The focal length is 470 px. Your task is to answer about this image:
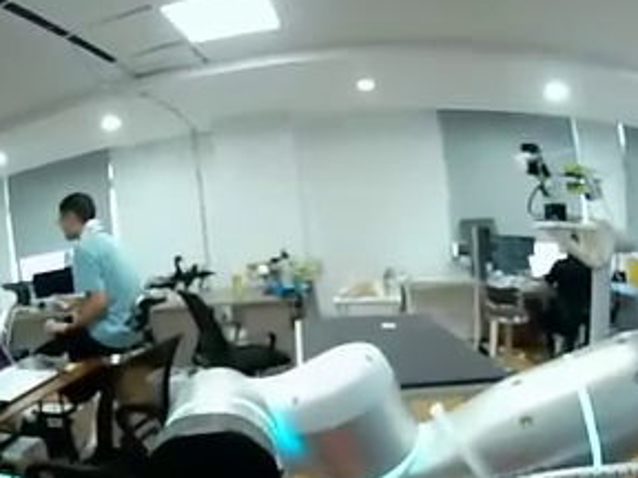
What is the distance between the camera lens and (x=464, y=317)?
187.46 inches

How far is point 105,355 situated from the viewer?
203.5 centimetres

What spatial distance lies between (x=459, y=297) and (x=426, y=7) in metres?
2.982

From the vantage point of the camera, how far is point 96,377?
206.3 cm

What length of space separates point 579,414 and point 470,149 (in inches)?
195.57

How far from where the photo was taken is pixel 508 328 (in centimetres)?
391.1

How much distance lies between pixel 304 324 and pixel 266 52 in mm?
2082

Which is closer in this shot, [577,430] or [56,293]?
[577,430]

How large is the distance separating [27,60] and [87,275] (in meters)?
1.677

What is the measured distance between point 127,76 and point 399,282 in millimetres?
2619

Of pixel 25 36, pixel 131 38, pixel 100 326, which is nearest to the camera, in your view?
pixel 100 326

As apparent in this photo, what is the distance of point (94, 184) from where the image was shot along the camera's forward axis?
520.1cm

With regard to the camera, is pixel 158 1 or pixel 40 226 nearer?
pixel 158 1

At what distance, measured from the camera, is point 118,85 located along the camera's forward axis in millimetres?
3320

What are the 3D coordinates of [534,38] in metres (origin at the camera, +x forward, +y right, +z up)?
(3.025, 1.648, 1.566)

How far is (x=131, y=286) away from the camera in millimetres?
2113

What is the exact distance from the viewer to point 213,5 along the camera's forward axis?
240.3 centimetres

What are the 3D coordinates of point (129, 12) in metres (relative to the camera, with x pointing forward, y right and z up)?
(2.341, -0.965, 1.376)

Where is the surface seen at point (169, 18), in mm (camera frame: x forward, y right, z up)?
(2451, -765, 1337)

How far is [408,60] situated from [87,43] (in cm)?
226.6

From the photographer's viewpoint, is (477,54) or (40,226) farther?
(40,226)

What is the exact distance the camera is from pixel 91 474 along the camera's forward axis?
1074 millimetres

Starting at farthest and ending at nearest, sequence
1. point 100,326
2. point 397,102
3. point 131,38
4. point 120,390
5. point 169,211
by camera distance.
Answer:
point 169,211, point 397,102, point 131,38, point 100,326, point 120,390
